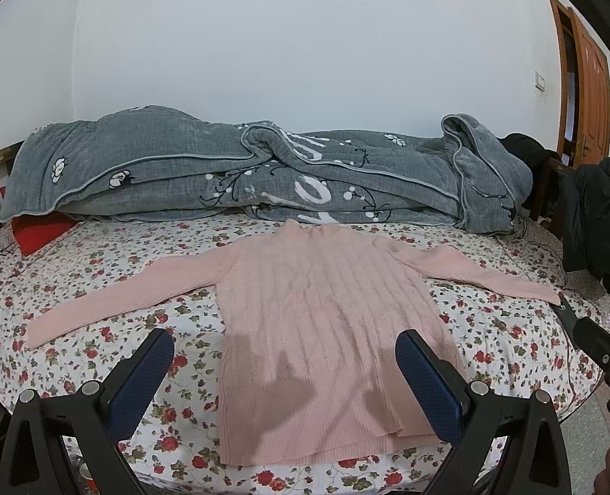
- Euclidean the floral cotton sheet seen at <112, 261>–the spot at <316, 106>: 82cm
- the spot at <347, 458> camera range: 22cm
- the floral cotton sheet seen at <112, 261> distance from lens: 48cm
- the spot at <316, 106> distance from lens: 87cm
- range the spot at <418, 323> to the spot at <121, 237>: 70cm
